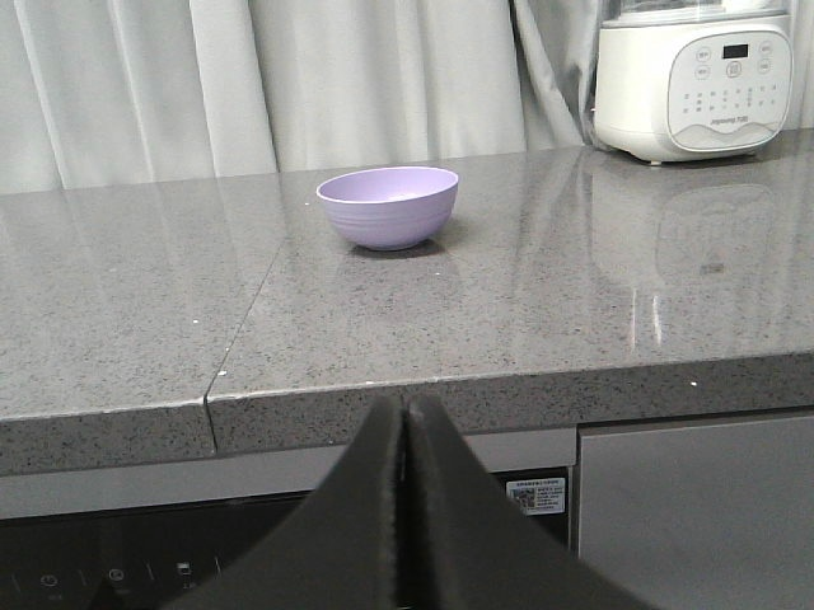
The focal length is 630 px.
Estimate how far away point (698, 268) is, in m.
0.493
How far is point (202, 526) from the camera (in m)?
0.433
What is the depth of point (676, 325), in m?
0.411
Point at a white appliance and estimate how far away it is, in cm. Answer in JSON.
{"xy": [693, 75], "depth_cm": 72.3}
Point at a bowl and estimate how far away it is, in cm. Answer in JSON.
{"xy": [386, 209], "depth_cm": 53.5}
